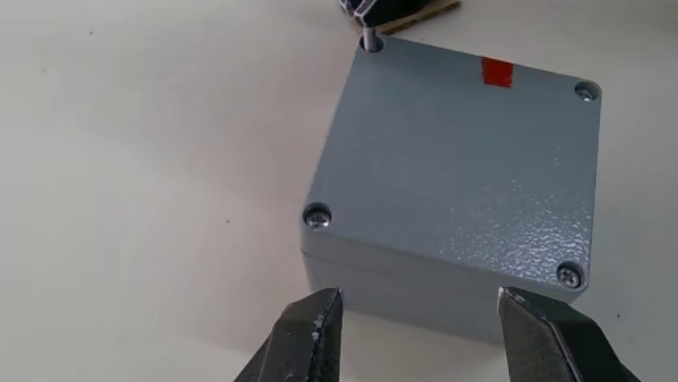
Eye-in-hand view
The estimated width of the grey plastic box is 7 cm.
